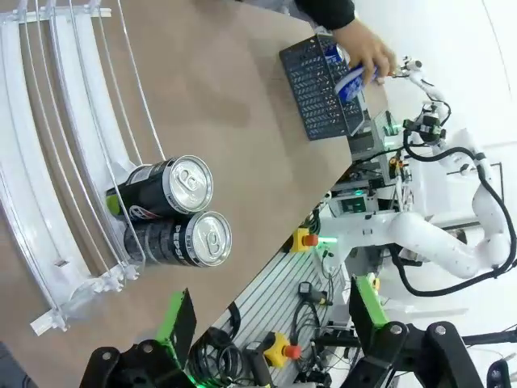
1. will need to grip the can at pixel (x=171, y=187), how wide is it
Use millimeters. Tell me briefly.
For the can at pixel (x=171, y=187), the width is 51 millimeters.
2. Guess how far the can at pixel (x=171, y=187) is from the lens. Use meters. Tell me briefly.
The camera sees the can at pixel (x=171, y=187) at a depth of 0.254 meters.
